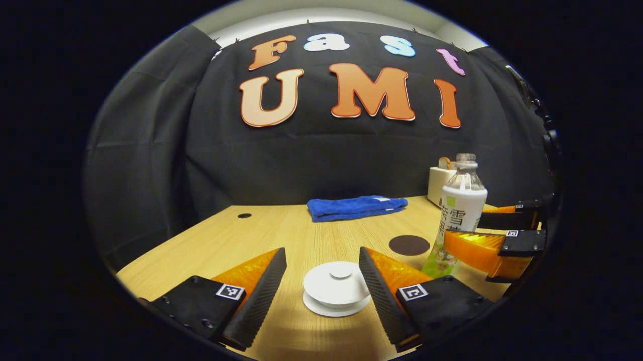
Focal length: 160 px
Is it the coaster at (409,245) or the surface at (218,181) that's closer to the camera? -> The coaster at (409,245)
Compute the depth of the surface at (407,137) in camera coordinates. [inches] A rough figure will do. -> 24 inches
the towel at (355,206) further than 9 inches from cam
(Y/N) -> Y
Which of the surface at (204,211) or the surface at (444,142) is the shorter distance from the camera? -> The surface at (444,142)
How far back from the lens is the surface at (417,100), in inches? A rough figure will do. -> 22 inches
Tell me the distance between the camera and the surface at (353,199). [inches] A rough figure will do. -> 25 inches
